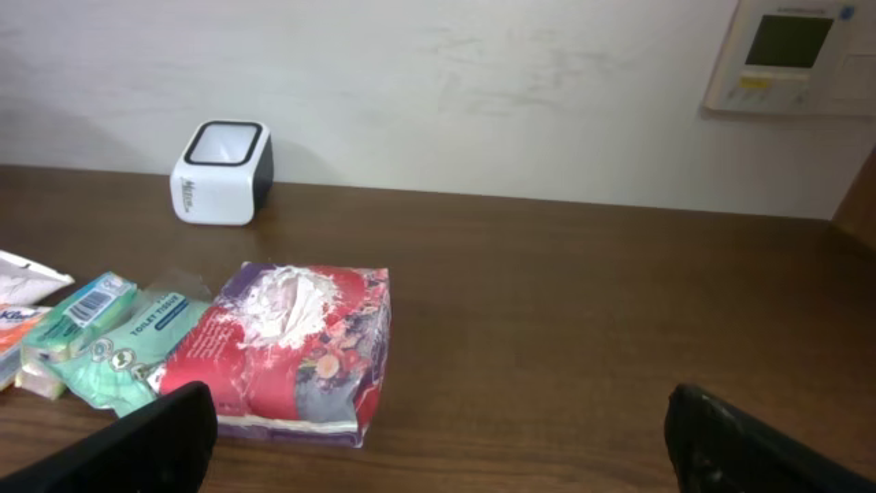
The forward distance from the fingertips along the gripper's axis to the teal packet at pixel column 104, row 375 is 13.0 cm.
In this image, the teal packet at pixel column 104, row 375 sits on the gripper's left.
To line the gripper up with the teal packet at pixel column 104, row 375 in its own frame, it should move 19.5 cm to the left and 10.7 cm down.
